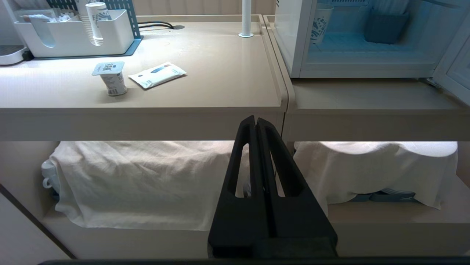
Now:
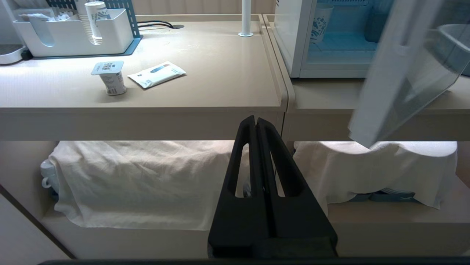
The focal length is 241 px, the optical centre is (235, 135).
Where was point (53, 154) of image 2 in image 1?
[53, 155]
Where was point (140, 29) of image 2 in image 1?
[140, 30]
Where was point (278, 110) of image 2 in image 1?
[278, 110]
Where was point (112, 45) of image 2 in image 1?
[113, 46]
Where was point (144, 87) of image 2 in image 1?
[144, 88]
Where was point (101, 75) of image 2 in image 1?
[102, 75]
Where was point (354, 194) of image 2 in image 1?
[355, 194]
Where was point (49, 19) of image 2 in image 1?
[50, 20]
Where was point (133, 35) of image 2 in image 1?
[133, 36]
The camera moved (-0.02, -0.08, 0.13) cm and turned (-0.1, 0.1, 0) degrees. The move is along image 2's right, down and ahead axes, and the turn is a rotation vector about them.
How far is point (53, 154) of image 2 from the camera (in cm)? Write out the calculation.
Same point in image 1: (53, 155)
Lens distortion: small
With the camera's turn undone = (53, 155) rotated by (0.1, -0.1, 0) degrees = (52, 155)
Parallax in x = 52 - 53 = -1 px, too small to triangulate
Estimated depth ~ 82.6 cm
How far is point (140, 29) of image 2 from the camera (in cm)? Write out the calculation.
Same point in image 1: (140, 30)
Lens distortion: small
With the camera's turn undone = (140, 30) rotated by (0.1, -0.1, 0) degrees = (139, 29)
Parallax in x = 139 - 140 = -1 px, too small to triangulate
Estimated depth ~ 94.2 cm
